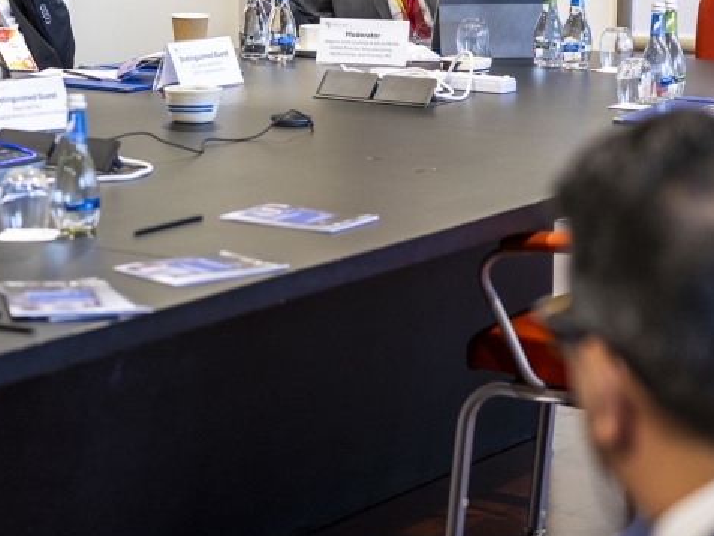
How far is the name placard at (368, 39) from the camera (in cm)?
471.9
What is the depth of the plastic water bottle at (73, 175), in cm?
244.1
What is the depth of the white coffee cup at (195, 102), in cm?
365.4
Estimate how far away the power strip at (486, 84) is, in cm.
423.4
